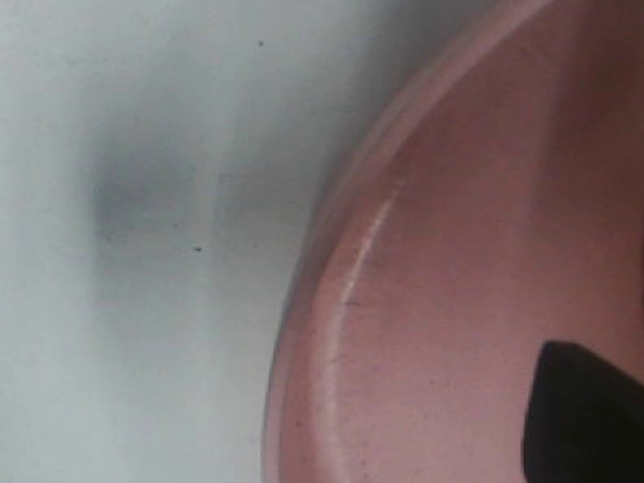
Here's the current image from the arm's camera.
How far back from the lens is pixel (88, 106) (m)?
Answer: About 0.162 m.
Depth of pixel (347, 465) from the viewer (m)?
Answer: About 0.193 m.
From the camera, how far is pixel (389, 340) (m)?
Answer: About 0.185 m.
